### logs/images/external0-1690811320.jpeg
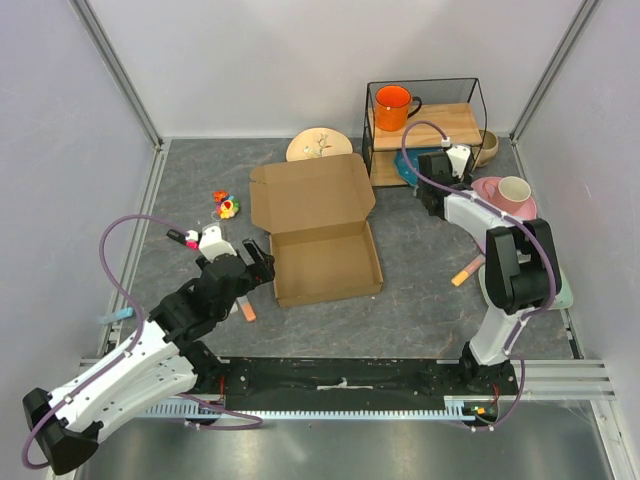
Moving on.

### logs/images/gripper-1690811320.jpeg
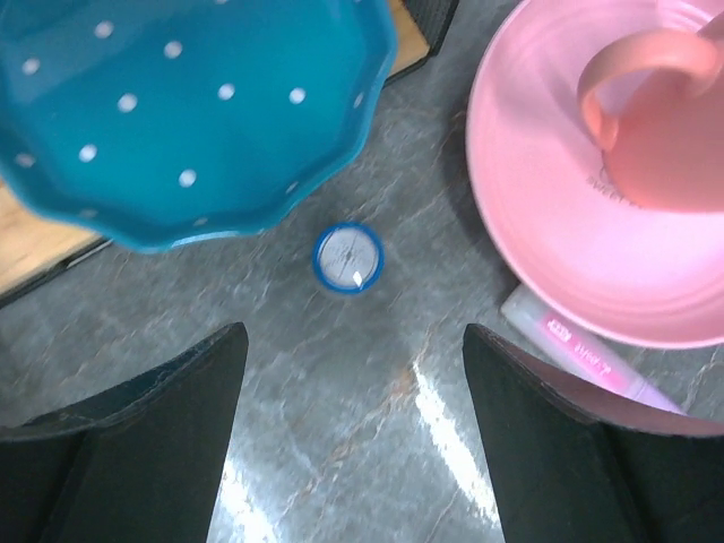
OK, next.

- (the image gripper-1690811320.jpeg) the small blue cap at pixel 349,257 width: 1.1in
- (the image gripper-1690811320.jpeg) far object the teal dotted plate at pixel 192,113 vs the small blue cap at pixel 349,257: the teal dotted plate
